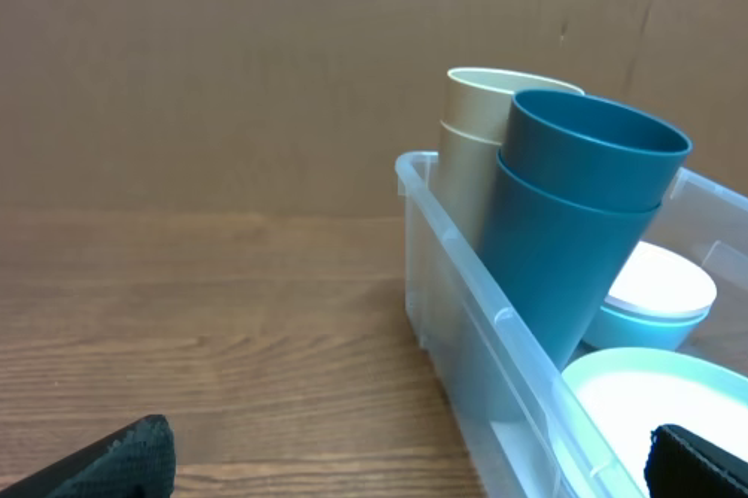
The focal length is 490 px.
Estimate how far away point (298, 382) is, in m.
0.348
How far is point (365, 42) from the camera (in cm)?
52.6
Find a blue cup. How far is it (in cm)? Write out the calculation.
Location: (589, 149)
Opposite edges: (506, 125), (673, 176)
Apparent size = √((673 - 506)² + (176 - 125)²) = 175 px
Real size ≈ 8.1 cm
Distance from the camera = focal length × real size / apparent size = 490 × 8.1 / 175 = 22.7 cm
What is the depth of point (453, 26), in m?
0.533
